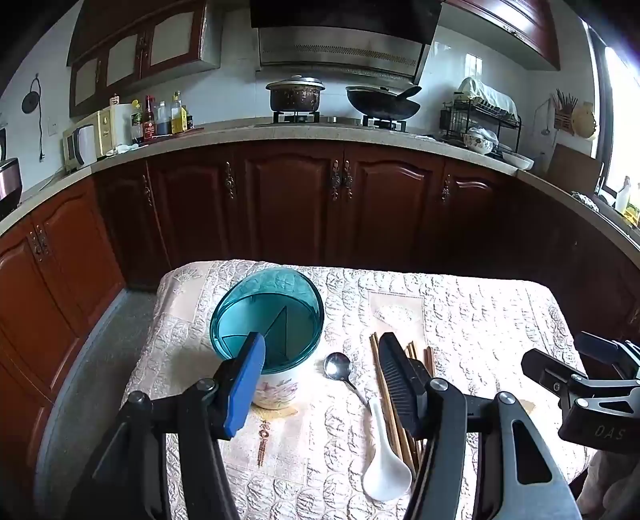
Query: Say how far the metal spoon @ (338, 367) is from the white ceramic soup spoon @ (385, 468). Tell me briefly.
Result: About 156 millimeters.
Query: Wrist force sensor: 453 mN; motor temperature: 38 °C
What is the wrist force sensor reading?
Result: The wrist force sensor reads 453 mN.
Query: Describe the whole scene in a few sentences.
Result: A table with a pale, textured cover stands in a kitchen, holding a teal-rimmed container, a metal spoon, a white spoon and several chopsticks. Black gripper parts reach in from the bottom and right of the view. Behind the table, a curved counter with dark reddish-brown cabinets holds a pot, a pan, bottles and a dish rack.
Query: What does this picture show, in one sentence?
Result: It shows black grippers at a covered table with a container and eating utensils on it, in a kitchen with dark wooden cabinets.
